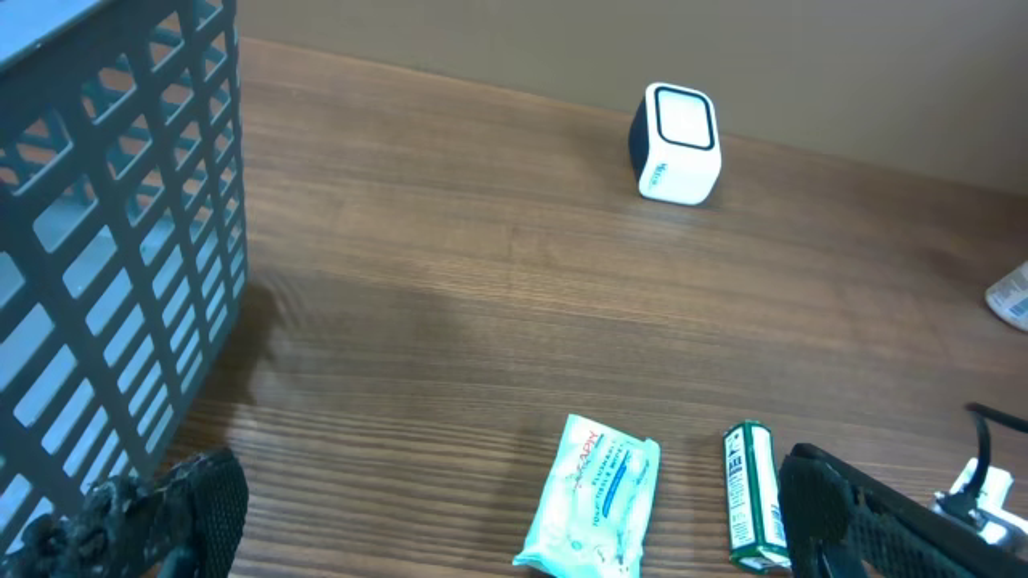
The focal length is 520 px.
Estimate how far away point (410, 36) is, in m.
0.66
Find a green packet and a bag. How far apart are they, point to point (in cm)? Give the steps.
Green packet: pixel (758, 554), depth: about 33.0 cm
Bag: pixel (583, 543), depth: about 30.7 cm
Difference across the image: about 11.7 cm
Depth difference = 33.0 - 30.7 = 2.3 cm
Total distance = sqrt(difference across the image^2 + depth difference^2) = sqrt(11.7^2 + 2.3^2) = 11.9 cm
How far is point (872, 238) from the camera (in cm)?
66.7
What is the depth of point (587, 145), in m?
0.66
